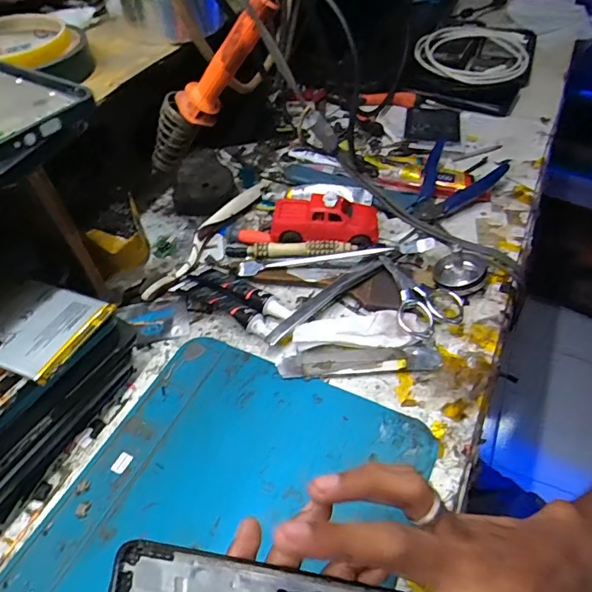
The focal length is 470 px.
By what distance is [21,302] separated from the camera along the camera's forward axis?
11.66 inches

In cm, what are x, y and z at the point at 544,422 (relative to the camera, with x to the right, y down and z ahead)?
(63.9, 32.6, 119.7)

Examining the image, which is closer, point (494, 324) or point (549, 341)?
point (494, 324)

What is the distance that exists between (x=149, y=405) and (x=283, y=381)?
0.097m

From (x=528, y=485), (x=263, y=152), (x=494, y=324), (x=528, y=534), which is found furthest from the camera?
(x=528, y=485)

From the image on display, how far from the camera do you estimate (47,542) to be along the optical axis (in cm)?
27.4

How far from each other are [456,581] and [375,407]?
0.435ft

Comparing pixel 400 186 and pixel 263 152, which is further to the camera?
pixel 263 152

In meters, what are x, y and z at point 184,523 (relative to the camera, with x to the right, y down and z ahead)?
(-0.066, 0.134, 0.274)

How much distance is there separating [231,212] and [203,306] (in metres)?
0.108

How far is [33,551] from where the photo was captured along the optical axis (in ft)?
0.894

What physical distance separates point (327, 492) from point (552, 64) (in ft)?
2.074

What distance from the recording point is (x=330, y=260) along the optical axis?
0.394 metres

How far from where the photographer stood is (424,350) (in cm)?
34.3

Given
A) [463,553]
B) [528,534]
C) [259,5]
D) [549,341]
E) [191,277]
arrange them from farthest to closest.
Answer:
1. [549,341]
2. [191,277]
3. [259,5]
4. [528,534]
5. [463,553]

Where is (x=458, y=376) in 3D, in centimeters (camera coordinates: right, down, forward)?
(11.3, 5.6, 32.4)

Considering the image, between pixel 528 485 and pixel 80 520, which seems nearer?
pixel 80 520

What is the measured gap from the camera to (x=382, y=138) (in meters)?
0.538

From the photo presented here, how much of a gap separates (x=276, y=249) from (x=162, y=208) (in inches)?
6.04

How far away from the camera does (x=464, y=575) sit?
19.2 centimetres

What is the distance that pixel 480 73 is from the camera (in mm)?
583

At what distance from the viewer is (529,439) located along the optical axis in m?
1.173

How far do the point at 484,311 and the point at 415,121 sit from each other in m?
0.283
